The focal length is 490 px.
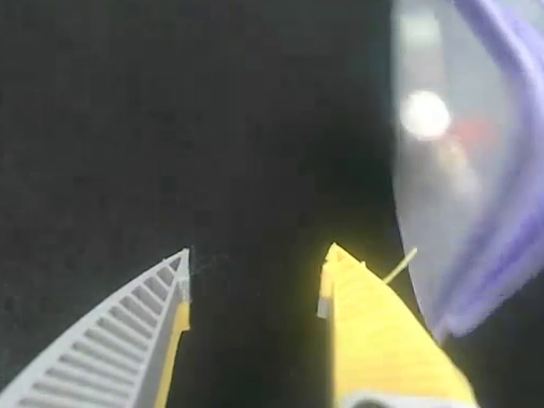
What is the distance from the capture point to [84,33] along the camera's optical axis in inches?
10.64

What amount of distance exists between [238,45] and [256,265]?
13.4 cm

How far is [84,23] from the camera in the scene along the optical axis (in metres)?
0.270

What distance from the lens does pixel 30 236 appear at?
0.867ft

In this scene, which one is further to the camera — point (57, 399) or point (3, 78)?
point (3, 78)

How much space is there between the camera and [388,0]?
317 mm

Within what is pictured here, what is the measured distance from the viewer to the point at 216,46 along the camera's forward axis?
29.1 centimetres

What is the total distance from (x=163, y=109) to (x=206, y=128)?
0.091 ft

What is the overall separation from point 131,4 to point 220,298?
0.589 feet

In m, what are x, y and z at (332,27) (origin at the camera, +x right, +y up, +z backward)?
(0.039, 0.112, -0.309)

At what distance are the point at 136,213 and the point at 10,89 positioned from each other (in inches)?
3.72

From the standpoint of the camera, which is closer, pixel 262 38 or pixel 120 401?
pixel 120 401

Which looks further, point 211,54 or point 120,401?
point 211,54

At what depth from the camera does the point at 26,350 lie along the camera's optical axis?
26.7 centimetres

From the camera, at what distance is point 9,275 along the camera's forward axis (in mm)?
263

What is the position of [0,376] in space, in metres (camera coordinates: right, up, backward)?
(-0.147, -0.093, -0.263)

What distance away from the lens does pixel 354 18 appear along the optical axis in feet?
1.024

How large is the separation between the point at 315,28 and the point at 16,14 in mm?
174

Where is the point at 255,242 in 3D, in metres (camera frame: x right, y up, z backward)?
(-0.010, -0.024, -0.298)

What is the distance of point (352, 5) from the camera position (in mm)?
311

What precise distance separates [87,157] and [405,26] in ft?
0.711
